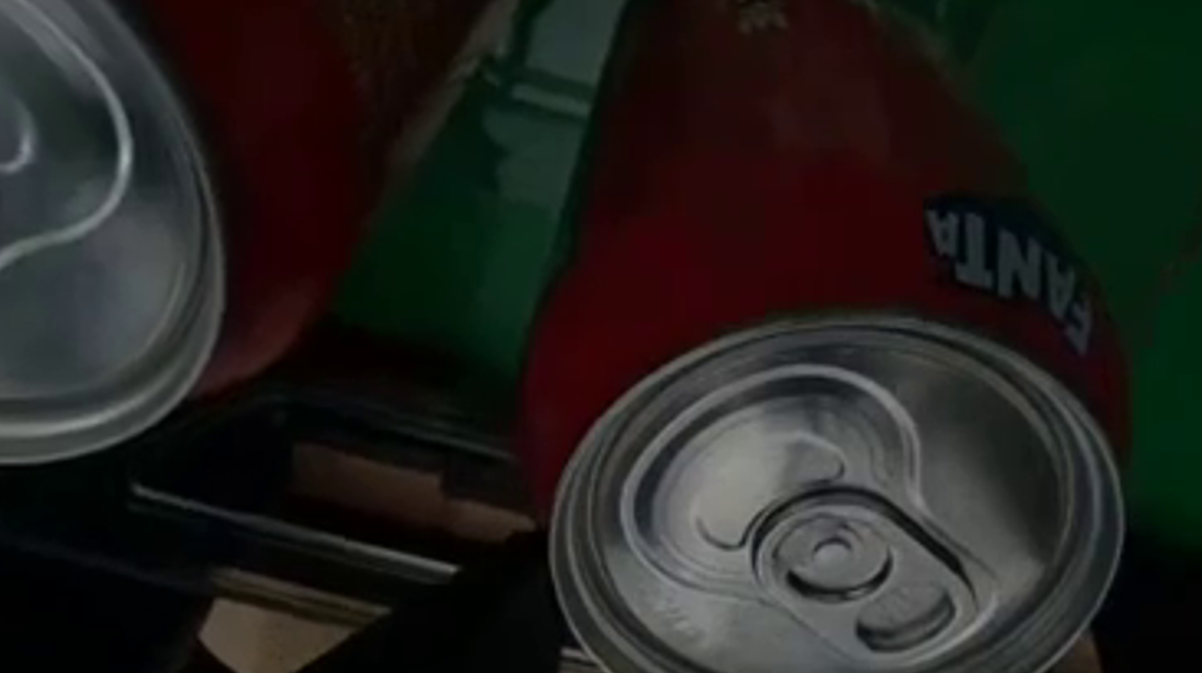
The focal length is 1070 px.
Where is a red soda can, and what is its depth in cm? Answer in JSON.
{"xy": [825, 375], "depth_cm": 8.8}
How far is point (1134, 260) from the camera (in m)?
0.23
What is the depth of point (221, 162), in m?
0.08
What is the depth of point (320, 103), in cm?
8.4
